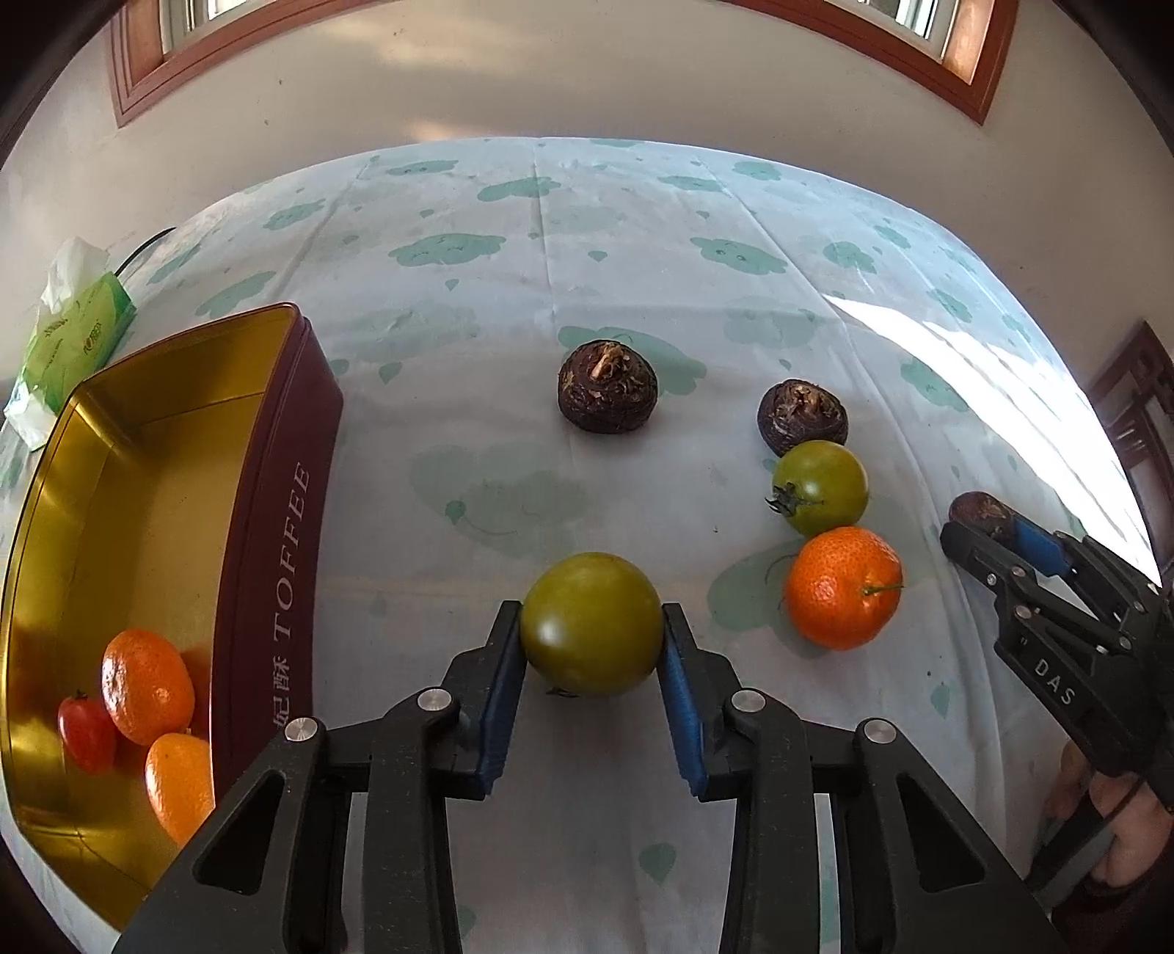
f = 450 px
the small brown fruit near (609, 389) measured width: 0.037 m
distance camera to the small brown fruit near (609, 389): 0.160 m
